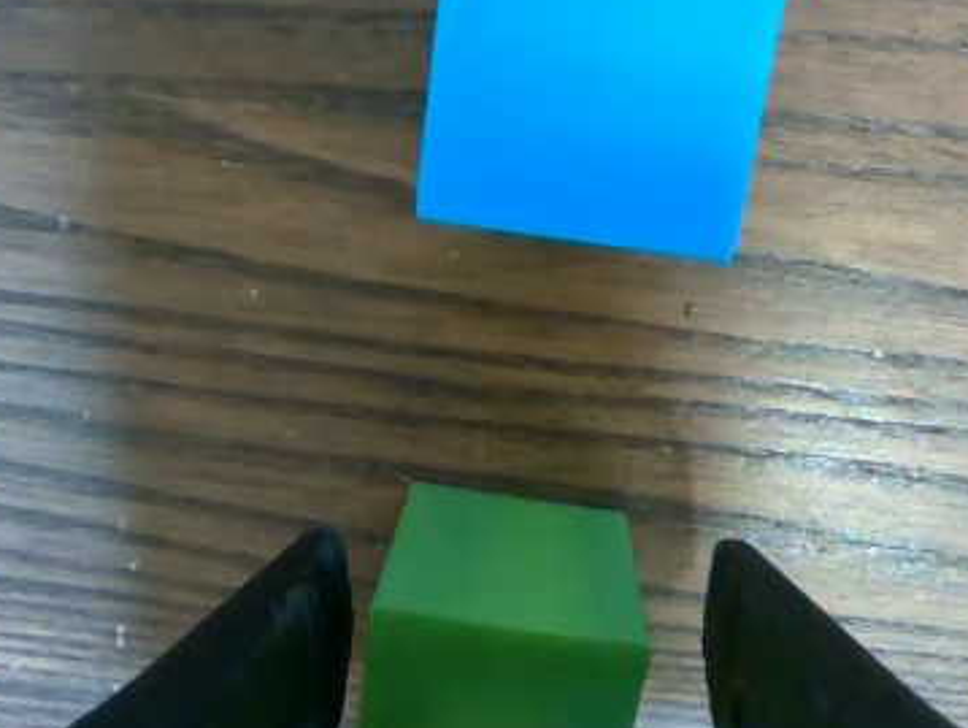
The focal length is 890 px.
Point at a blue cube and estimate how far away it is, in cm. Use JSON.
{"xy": [604, 63], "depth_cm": 7.0}
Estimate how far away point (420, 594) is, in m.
0.08
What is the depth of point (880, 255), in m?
0.10
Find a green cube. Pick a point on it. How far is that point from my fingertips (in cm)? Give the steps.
Where the fingertips would meet: at (523, 582), depth ≈ 9.9 cm
Green cube: at (504, 623), depth ≈ 8.0 cm
Ahead = object depth − fingertip depth = 8.0 − 9.9 = -1.9 cm
Right of the fingertips ≈ -0.2 cm
Down from the fingertips ≈ -0.2 cm
Distance = √(ahead² + right² + down²) = √((-1.9)² + (-0.2)² + (-0.2)²) = 1.9 cm
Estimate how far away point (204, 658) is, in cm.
6.3
